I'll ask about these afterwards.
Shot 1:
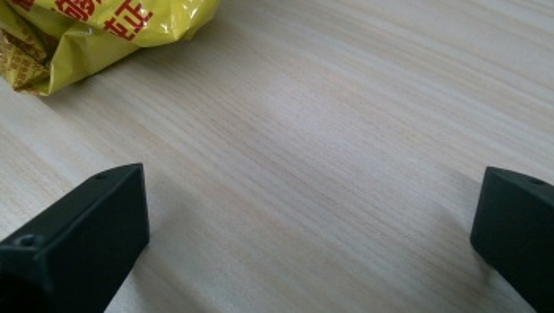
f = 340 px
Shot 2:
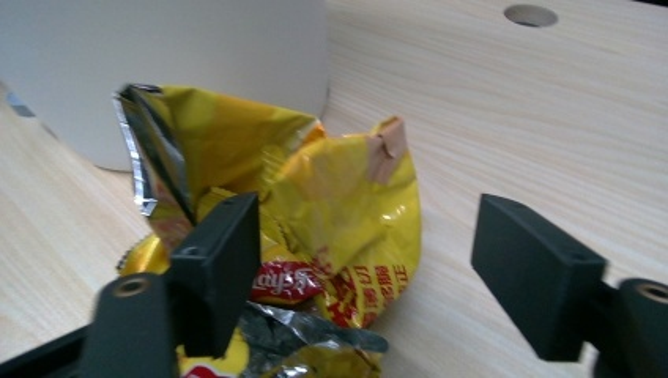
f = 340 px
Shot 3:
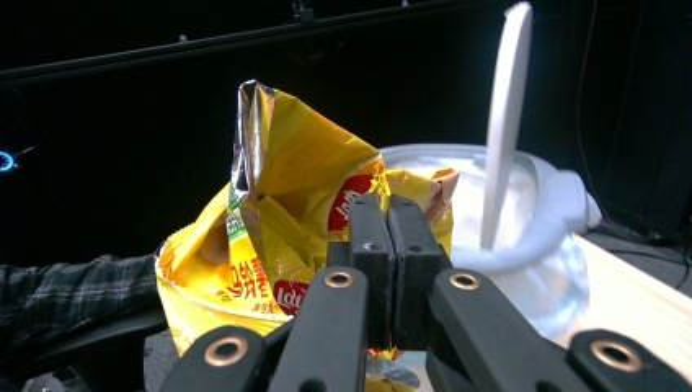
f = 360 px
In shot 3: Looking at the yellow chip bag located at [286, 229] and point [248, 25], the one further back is point [248, 25].
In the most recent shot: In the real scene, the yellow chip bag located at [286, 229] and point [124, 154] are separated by 128 centimeters, point to point.
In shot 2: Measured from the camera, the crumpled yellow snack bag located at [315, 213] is 12 centimeters away.
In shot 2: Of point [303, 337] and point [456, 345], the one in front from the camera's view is point [303, 337].
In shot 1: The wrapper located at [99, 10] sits 9 centimeters from the camera.
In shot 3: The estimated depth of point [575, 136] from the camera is 148 centimeters.
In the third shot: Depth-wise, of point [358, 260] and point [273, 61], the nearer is point [358, 260].
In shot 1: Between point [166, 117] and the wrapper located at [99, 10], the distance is 4 centimeters.
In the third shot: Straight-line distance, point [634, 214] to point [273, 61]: 155 centimeters.
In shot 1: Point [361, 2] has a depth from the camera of 14 centimeters.
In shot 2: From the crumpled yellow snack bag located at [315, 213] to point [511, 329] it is 11 centimeters.
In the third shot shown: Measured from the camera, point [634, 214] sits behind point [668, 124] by 21 centimeters.
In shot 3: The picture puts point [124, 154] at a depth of 119 centimeters.
